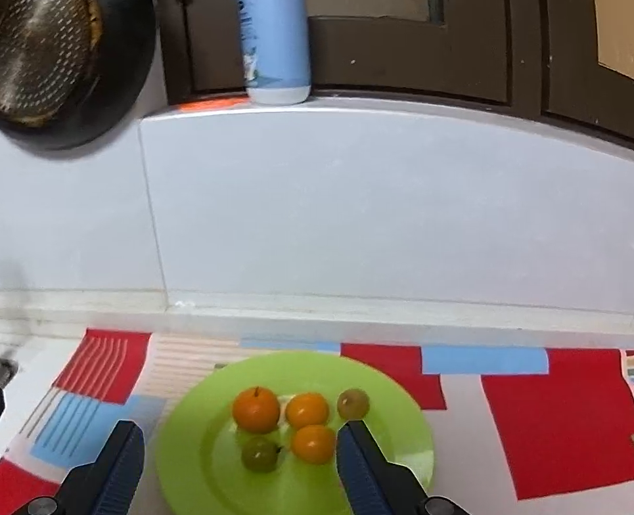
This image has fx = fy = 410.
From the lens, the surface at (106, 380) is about 35.4 cm away.
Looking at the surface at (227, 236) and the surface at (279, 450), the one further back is the surface at (227, 236).
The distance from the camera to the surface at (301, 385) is 35.7 cm.
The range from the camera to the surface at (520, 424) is 32.6 cm.
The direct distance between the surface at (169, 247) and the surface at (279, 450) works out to 22.7 cm.
